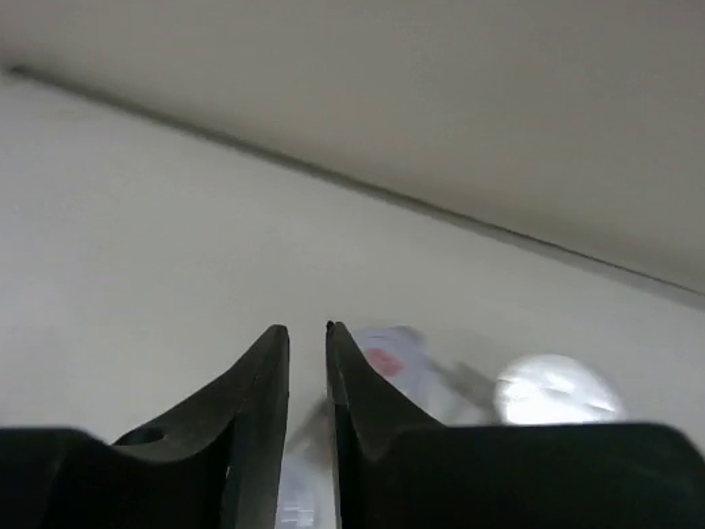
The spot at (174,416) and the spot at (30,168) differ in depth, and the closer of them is the spot at (174,416).
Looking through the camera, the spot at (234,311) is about 46.4 cm away.
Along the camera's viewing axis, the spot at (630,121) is 41.3 cm out.
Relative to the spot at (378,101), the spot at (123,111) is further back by 14.8 cm.
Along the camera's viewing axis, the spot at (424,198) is 56.0 cm out.
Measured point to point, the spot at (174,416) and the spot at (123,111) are 65.5 cm apart.
